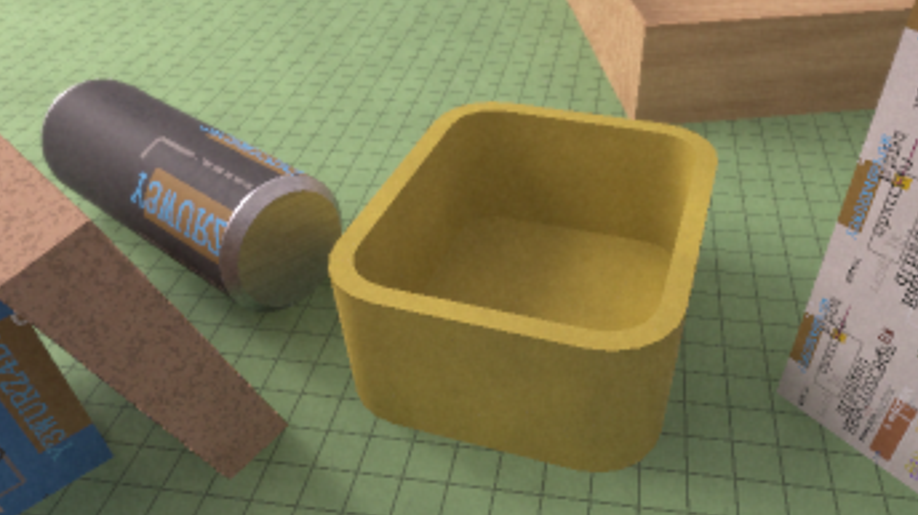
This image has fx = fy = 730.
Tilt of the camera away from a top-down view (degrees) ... 52
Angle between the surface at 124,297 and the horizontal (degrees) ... 90
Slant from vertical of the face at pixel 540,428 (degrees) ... 0
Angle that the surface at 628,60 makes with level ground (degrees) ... 89
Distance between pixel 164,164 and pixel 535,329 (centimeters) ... 16
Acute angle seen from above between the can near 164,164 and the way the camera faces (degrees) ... 45
